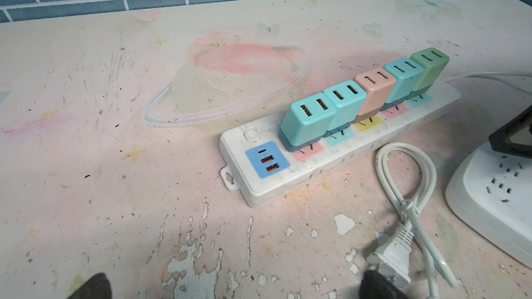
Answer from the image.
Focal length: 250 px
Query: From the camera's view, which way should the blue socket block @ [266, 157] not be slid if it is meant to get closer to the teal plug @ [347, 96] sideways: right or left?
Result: left
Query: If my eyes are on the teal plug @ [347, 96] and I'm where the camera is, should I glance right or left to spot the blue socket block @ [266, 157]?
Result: left
